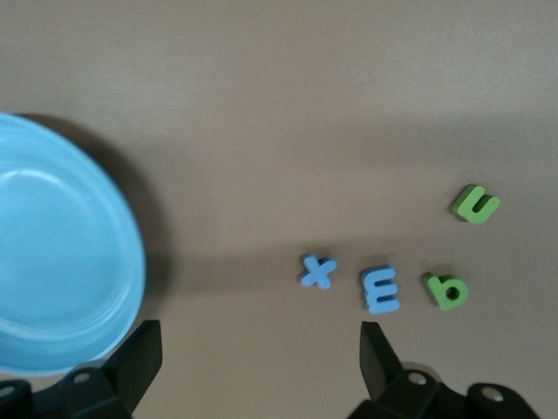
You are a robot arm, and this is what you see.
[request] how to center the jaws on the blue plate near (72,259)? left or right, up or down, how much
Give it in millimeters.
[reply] Left: 150 mm / up: 18 mm
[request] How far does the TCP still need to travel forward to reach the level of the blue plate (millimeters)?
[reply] ~94 mm
